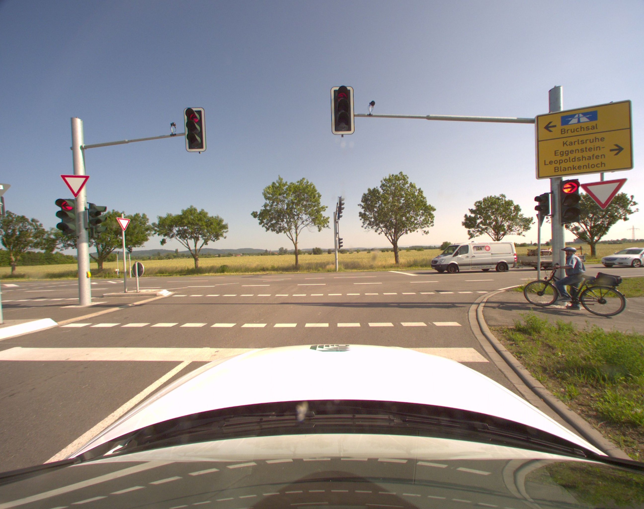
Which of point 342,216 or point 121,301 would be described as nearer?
point 121,301

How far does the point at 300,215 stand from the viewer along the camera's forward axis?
36101 millimetres

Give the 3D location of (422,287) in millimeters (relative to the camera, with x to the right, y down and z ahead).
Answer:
(4206, 1500, 10500)

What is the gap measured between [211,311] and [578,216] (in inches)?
1910

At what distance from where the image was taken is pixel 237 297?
8.97 metres

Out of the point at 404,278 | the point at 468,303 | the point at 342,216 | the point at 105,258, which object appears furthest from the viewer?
the point at 105,258

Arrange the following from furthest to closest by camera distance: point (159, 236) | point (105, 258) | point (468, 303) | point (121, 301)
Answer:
point (105, 258), point (159, 236), point (121, 301), point (468, 303)

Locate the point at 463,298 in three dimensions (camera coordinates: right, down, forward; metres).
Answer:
(4.43, 1.45, 7.81)

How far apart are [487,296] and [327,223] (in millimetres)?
27236

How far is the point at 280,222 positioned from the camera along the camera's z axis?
37596 millimetres

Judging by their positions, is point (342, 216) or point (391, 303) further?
point (342, 216)

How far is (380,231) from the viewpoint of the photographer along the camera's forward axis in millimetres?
37614

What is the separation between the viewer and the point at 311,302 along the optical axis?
7.77 metres

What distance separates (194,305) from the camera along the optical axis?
757 cm

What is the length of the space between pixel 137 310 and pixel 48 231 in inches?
1975

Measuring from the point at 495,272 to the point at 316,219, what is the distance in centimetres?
2413

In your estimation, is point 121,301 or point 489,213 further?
point 489,213

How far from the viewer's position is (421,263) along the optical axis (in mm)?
33678

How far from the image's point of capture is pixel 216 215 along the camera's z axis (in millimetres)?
36147

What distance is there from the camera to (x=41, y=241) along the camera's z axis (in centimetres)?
3561

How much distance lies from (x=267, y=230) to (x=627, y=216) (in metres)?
47.4

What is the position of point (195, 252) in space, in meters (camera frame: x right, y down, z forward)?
(-18.57, -0.13, 34.16)

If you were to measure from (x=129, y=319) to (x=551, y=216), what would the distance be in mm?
49080
